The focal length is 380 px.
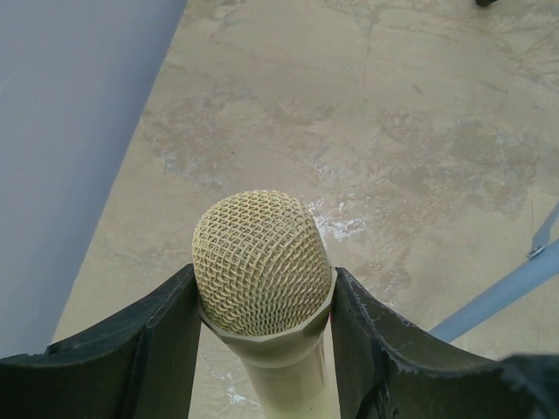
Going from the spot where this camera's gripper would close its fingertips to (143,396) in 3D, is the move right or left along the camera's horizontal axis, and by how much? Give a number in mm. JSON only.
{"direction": "left", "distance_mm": 26}

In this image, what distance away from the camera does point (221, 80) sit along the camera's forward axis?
41.1 centimetres

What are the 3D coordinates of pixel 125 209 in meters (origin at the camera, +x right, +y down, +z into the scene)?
(-0.158, 0.000, 0.389)

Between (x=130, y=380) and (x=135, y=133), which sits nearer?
(x=130, y=380)

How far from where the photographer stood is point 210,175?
0.381 m

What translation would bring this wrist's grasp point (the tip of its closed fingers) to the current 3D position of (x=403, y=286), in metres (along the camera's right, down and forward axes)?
(0.109, 0.040, 0.168)

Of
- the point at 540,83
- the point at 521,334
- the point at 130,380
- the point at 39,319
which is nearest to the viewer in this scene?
the point at 130,380

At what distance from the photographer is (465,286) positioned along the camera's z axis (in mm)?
306

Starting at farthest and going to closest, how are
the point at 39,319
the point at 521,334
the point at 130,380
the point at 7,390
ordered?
the point at 39,319 > the point at 521,334 > the point at 130,380 > the point at 7,390

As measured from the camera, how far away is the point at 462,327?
23.0cm

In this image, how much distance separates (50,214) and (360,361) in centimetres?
35.5

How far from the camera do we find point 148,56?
1.433ft

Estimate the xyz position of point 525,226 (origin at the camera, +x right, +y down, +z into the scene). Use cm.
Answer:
(20.7, 1.4, 31.0)

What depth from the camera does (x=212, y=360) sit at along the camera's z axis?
329mm

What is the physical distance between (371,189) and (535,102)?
17.1 cm

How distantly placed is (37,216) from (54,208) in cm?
1.8

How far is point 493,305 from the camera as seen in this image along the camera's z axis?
21.0cm

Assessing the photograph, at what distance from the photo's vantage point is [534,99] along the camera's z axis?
0.338 metres

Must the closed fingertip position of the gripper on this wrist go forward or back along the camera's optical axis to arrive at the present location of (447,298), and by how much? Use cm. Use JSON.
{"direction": "forward", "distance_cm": 15.8}

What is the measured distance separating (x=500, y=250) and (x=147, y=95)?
403mm

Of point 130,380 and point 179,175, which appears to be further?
point 179,175

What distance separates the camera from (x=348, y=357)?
10.8 cm

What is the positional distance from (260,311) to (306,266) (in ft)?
0.064

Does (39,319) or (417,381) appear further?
(39,319)

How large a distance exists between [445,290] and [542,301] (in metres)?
0.074

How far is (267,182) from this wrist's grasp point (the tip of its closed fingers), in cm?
22.4

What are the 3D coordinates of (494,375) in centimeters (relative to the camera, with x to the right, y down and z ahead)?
(2.3, 1.8, 4.0)
